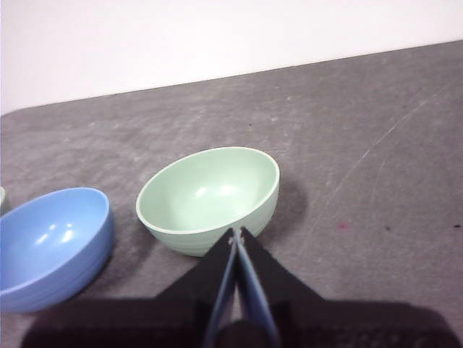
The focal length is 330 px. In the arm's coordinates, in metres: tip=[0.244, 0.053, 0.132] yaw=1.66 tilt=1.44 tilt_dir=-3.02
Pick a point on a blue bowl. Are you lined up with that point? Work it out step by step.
Blue bowl: at (51, 243)
Where the gripper would land, going straight down: below the picture
Error right in the picture: about -0.223 m
Error up in the picture: about 0.167 m
Picture right, in the arm's axes = (cos(yaw), sin(yaw)) = (cos(1.66), sin(1.66)) = (-0.089, 0.996)
Picture up, in the arm's axes = (-sin(yaw), cos(yaw)) = (-0.996, -0.089)
Move = error right * picture right + error up * picture up = -0.223 * (-0.089, 0.996) + 0.167 * (-0.996, -0.089) = (-0.146, -0.237) m
New position = tip + move = (0.244, 0.053) + (-0.146, -0.237) = (0.098, -0.184) m
Distance to move = sqrt((-0.146)^2 + (-0.237)^2) = 0.278 m
Lined up (within 0.02 m)? 0.278 >= 0.02, so no
